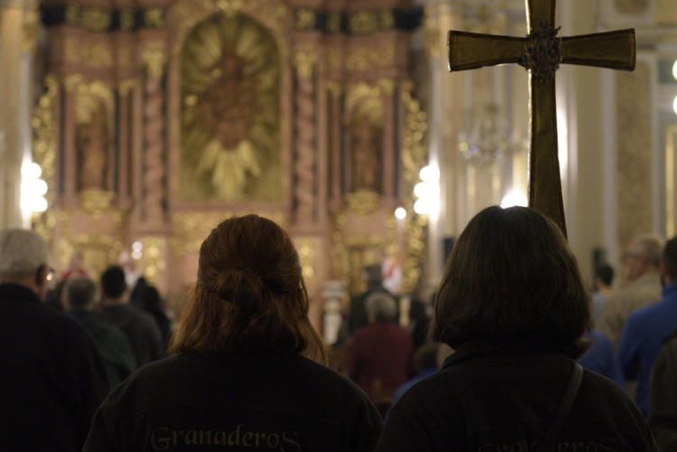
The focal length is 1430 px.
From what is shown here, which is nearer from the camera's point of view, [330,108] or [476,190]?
[476,190]

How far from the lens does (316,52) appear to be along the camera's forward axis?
2555cm

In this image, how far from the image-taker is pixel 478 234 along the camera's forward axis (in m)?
2.84

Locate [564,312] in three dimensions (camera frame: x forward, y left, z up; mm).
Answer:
(2829, -443, -170)

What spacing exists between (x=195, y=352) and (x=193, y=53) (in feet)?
75.4

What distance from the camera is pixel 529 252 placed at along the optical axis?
9.26ft

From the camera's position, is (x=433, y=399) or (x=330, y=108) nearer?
(x=433, y=399)

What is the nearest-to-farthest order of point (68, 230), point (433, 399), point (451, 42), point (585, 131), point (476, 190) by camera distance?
1. point (433, 399)
2. point (451, 42)
3. point (585, 131)
4. point (476, 190)
5. point (68, 230)

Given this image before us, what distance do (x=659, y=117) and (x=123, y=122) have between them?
12.5 meters

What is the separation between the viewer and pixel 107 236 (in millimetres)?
25509

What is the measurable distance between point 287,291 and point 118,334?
14.1 ft

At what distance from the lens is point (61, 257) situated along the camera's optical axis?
81.1 feet

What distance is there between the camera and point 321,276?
25.3 metres

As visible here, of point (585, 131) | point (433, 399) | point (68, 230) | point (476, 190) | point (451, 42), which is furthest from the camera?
point (68, 230)

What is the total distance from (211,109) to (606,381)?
2317cm

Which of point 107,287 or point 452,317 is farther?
point 107,287

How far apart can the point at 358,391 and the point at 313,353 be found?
141 millimetres

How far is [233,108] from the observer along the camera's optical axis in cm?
2569

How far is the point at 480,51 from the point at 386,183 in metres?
21.5

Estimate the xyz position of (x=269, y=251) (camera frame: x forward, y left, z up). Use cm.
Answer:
(318, 15, -6)

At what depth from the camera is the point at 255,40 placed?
2582 centimetres

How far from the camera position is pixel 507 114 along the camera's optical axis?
21.3 m

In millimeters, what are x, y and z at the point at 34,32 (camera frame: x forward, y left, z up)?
(21220, 4520, 2891)
